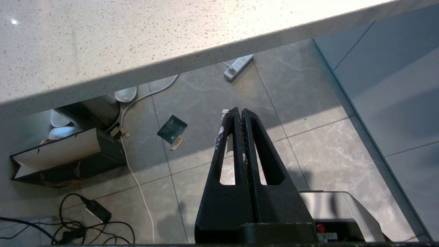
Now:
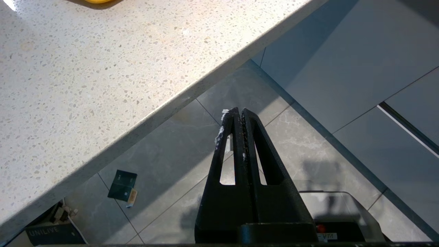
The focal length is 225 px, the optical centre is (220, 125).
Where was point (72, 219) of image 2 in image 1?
[123, 140]
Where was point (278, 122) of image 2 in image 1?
[331, 129]
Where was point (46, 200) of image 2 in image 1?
[201, 57]
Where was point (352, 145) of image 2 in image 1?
[403, 174]
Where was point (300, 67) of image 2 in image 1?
[380, 79]
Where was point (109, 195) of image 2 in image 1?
[158, 133]
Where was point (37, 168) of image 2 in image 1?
[205, 31]
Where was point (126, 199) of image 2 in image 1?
[171, 142]
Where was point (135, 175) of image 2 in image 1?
[185, 125]
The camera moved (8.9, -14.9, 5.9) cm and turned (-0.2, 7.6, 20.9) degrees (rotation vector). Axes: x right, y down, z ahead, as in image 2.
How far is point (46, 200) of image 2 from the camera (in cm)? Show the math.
Match in image 1: (201, 57)
Lens distortion: small
Corrected for the turn = (201, 57) rotated by (0.2, -7.6, -20.9) degrees = (147, 71)
Disparity in y = 71 - 200 = -129 px
Pixels from centre = 71 - 125 = -54 px
Depth = (focal length * move down - pixels from centre * move ahead) / disparity = (225 * (-14.9) - (-54) * 5.9) / (-129) = (-3352.5 - (-318.6)) / (-129) = -3033.9 / (-129) = 23.5 cm
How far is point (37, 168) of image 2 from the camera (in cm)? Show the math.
Match in image 1: (205, 31)
Lens distortion: small
Corrected for the turn = (205, 31) rotated by (0.2, -7.6, -20.9) degrees = (141, 45)
Disparity in y = 45 - 168 = -123 px
Pixels from centre = 45 - 125 = -80 px
Depth = (focal length * move down - pixels from centre * move ahead) / disparity = (225 * (-14.9) - (-80) * 5.9) / (-123) = (-3352.5 - (-472)) / (-123) = -2880.5 / (-123) = 23.4 cm
